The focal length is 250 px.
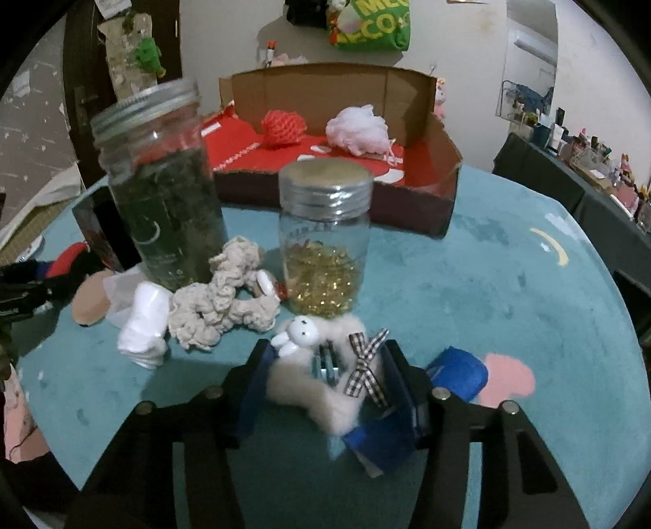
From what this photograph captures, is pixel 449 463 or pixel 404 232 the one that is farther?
pixel 404 232

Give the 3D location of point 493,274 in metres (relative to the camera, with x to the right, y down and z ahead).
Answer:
(0.134, -0.006, 0.168)

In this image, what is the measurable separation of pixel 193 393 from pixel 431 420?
111 millimetres

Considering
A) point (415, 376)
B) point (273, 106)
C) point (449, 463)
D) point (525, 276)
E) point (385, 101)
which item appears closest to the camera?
point (449, 463)

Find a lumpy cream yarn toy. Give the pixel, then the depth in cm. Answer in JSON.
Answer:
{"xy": [228, 301], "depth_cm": 11.5}

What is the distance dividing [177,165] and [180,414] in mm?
99

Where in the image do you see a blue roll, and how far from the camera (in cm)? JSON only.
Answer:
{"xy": [455, 374], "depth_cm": 10.1}

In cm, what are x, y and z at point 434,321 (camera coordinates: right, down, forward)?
(6.5, 2.4, 14.0)

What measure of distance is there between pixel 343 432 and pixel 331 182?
0.338 feet

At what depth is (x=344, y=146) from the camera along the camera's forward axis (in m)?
0.298

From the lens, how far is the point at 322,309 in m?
0.133

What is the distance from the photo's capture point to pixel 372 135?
0.929 ft

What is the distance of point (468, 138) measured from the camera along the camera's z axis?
0.907m

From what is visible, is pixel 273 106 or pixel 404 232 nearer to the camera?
pixel 404 232

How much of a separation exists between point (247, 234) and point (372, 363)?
14.4cm

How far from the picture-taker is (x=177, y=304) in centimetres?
11.8

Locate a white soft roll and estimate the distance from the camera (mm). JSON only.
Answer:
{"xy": [145, 321], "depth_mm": 108}

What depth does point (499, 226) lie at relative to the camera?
0.719 feet

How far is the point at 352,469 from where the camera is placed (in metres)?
0.086

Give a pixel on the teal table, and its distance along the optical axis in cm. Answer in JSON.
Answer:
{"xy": [508, 285], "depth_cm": 16.1}

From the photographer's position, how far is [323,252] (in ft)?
0.349

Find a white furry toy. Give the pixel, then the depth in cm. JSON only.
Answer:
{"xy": [321, 386], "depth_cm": 10.2}
